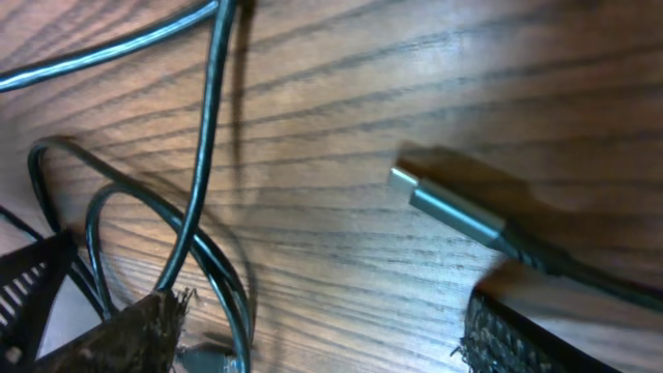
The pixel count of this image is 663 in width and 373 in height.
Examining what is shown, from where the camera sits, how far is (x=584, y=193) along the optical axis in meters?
0.071

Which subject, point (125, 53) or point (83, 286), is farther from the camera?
point (83, 286)

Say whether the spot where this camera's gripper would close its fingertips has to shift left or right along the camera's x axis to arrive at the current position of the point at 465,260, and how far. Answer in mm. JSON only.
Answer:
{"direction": "right", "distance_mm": 37}

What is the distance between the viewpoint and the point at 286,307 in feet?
0.444

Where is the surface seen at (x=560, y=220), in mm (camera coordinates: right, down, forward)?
(52, 8, 75)

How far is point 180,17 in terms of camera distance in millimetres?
94

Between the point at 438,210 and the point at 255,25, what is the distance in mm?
66

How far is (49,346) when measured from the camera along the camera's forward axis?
35.4 cm

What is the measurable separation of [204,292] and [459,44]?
0.486 feet

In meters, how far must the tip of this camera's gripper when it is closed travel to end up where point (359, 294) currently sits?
0.022

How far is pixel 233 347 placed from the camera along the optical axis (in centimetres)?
17.2

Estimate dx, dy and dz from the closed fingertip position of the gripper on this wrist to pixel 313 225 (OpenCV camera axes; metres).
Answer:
(-0.005, -0.022, 0.014)

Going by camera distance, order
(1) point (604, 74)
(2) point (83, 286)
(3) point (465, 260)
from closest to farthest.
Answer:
(1) point (604, 74) → (3) point (465, 260) → (2) point (83, 286)

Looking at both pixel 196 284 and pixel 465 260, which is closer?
pixel 465 260

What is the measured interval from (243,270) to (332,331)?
0.042 meters

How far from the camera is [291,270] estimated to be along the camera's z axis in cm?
12.4

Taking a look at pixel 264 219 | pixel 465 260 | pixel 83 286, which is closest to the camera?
pixel 465 260

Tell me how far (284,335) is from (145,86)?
112 millimetres

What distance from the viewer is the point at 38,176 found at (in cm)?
17.8

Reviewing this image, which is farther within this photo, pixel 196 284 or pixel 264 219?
pixel 196 284

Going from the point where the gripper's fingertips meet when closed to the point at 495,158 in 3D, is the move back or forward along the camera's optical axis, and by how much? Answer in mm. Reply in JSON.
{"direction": "back", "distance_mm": 19}

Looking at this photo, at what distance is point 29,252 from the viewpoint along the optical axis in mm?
170

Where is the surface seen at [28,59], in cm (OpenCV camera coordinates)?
(-12.4, -5.2, 13.7)

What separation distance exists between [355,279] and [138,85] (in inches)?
3.93

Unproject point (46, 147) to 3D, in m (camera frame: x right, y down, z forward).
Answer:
(-0.135, -0.018, 0.159)

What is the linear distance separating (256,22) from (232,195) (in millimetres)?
58

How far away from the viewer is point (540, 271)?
82mm
